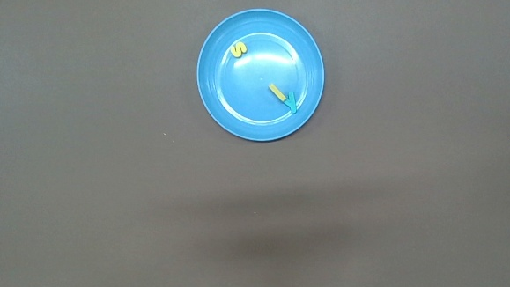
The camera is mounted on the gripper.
(1) What would you say the width of the blue plate is?
Solution: 19.7 cm.
(2) What's the z-distance of the blue plate from the camera?
Solution: 53.7 cm.
